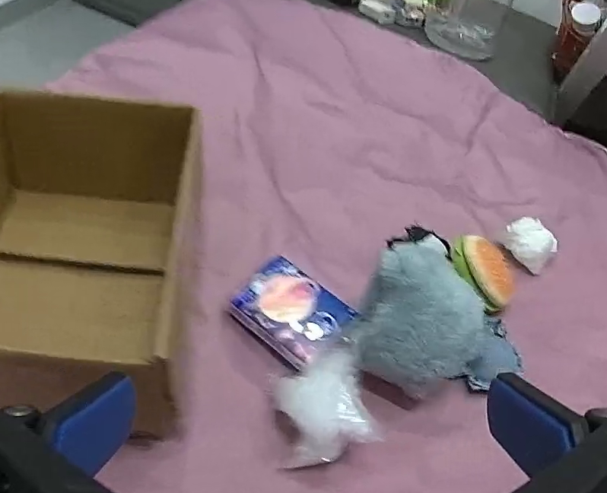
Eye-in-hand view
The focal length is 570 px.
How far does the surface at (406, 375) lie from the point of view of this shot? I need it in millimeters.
326 millimeters
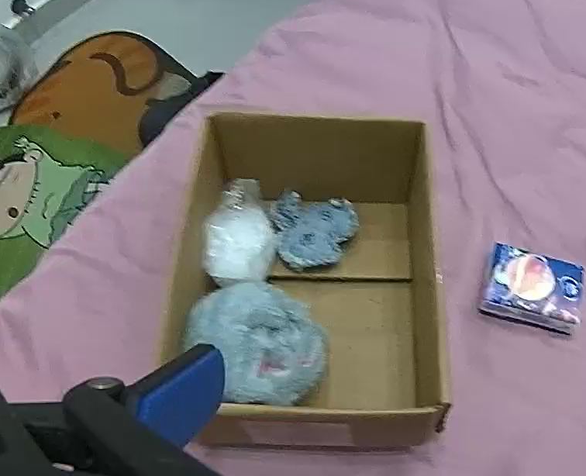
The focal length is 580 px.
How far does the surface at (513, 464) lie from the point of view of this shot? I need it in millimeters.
338 millimeters
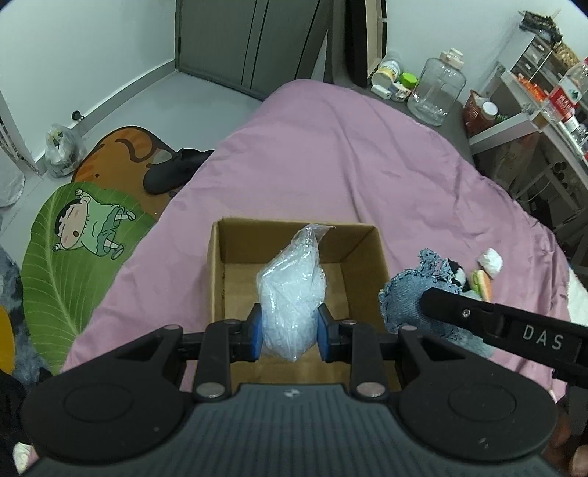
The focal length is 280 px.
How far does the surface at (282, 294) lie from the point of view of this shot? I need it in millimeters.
144 millimeters
